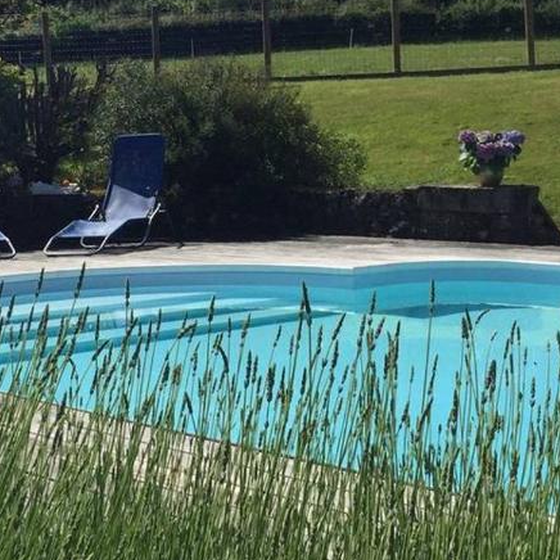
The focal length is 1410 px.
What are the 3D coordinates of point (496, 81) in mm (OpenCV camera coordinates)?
(2750, -2519, 17848)

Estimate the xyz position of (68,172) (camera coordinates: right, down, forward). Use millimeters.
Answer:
(-1924, -974, 12773)

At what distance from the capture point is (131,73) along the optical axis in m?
12.1

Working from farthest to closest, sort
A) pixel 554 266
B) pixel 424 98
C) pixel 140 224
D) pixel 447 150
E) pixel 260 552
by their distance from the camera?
pixel 424 98, pixel 447 150, pixel 140 224, pixel 554 266, pixel 260 552

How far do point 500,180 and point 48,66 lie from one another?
568 centimetres

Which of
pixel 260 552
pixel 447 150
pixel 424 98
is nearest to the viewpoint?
pixel 260 552

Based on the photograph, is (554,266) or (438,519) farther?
(554,266)

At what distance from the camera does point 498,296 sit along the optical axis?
988 centimetres

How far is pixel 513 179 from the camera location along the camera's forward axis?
13.1m

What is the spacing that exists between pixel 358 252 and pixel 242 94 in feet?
6.81

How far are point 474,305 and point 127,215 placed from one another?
3003mm

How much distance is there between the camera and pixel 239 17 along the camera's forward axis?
67.7ft

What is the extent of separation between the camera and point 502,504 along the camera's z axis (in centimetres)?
239

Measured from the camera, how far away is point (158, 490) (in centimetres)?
251

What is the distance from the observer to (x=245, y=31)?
2036cm

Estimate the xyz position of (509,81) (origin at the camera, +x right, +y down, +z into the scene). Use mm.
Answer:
(2903, -2510, 17789)

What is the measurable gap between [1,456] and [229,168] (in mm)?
9337

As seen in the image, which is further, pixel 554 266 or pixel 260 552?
pixel 554 266

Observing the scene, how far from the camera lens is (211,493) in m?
2.48

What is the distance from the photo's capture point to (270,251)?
10760 mm

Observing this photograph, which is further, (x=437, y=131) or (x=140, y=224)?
(x=437, y=131)

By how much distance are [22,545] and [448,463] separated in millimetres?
728

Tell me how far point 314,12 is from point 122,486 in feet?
70.7
